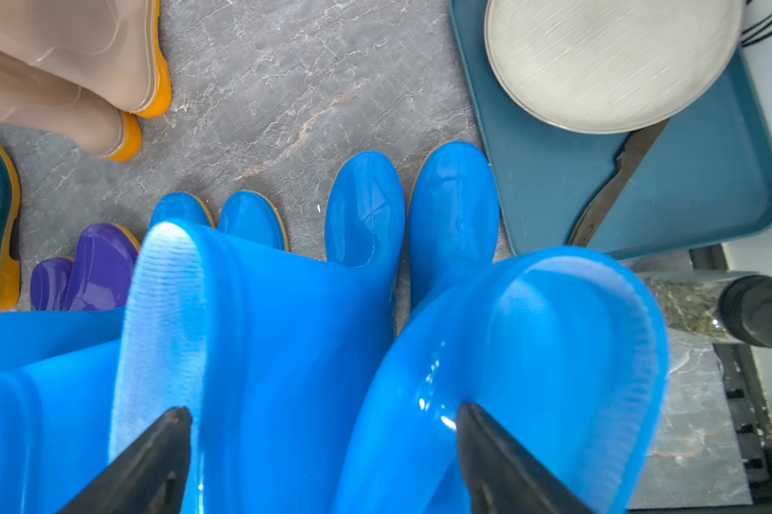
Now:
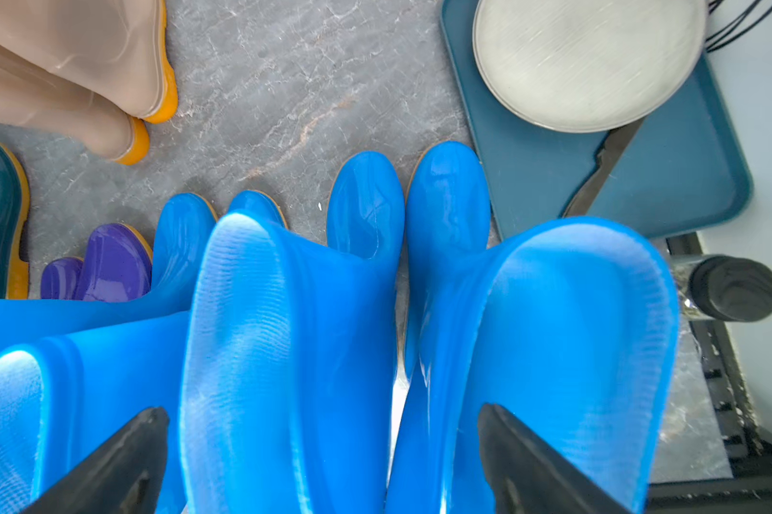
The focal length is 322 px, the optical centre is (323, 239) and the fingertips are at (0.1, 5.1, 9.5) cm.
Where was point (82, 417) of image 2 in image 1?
[38, 457]
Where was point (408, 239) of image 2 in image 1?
[409, 245]
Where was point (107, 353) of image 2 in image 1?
[66, 384]
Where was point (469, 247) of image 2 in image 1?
[474, 258]
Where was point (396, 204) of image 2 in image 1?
[397, 207]
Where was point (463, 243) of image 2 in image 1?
[468, 253]
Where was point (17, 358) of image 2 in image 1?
out of view
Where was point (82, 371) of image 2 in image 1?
[38, 406]
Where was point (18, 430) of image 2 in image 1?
out of view
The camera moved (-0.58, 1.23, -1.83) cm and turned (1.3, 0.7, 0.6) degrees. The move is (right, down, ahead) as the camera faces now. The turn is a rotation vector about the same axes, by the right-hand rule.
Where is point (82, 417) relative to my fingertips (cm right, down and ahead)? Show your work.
In image 1: (38, 457)
Lens distortion: small
With the camera's turn undone = (38, 457) rotated by (-1.3, -0.7, -0.6) degrees = (29, 473)
Shift in y = 473 - 417 = 56 px
Pixels from centre = 473 - 239 = 234 px
Depth = (focal length · move down - pixels from centre · move ahead) / shift = (322 · 1.23 - 234 · (-1.83)) / 56 = (396.06 - (-428.22)) / 56 = 824.28 / 56 = 14.7 cm
Right of the camera ≈ -11.0 cm
Down from the camera ≈ 7.6 cm
Offset = (right, down, depth) - fingertips = (-11.0, 7.6, 14.7) - (0.1, 5.1, 9.5) = (-11.1, 2.5, 5.2) cm
Between the fingers? no
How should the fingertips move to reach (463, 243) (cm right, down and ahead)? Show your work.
In image 1: (468, 253)
Lens distortion: small, but non-square pixels can throw off triangulation
Depth ≈ 29.6 cm
Right of the camera = (x - centre x) · depth / focal length = (463 - 323) · 29.6 / 322 = 12.9 cm
Down from the camera = (y - centre y) · depth / focal length = (243 - 239) · 29.6 / 322 = 0.4 cm
Offset = (right, down, depth) - fingertips = (12.9, 0.4, 29.6) - (0.1, 5.1, 9.5) = (12.8, -4.7, 20.1) cm
Between the fingers? no
